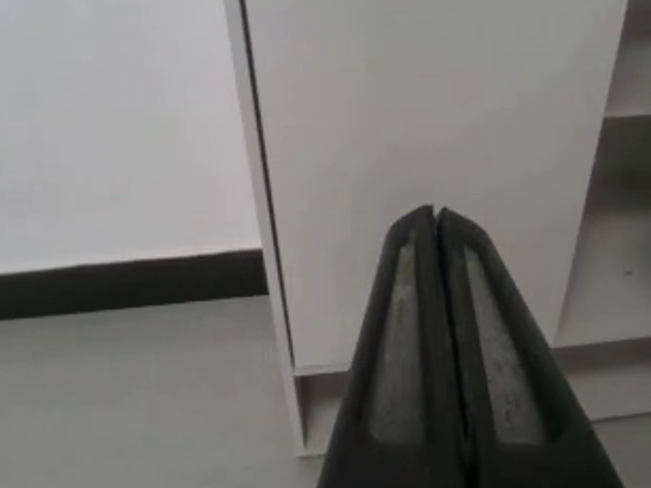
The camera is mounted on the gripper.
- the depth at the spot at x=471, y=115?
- ~40.8 cm
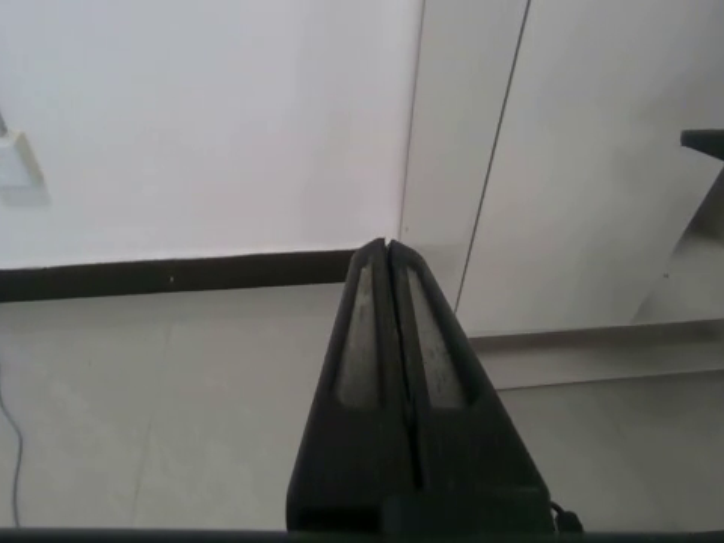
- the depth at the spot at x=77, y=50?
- ~50.3 cm
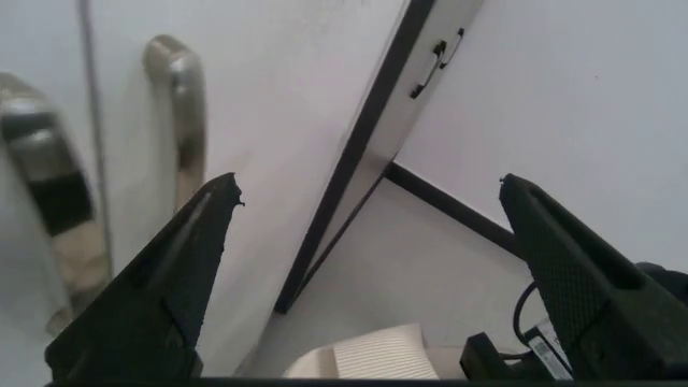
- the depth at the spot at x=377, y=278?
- ~92.8 cm
